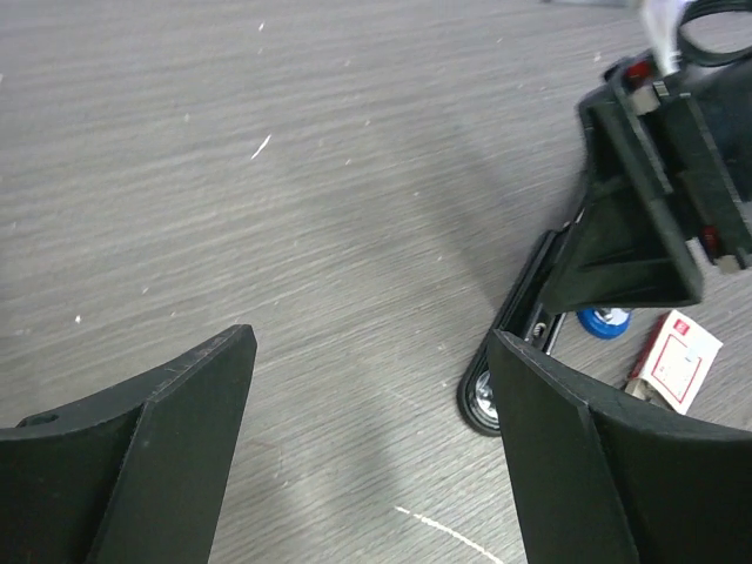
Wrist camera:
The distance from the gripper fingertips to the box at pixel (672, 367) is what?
9.6 inches

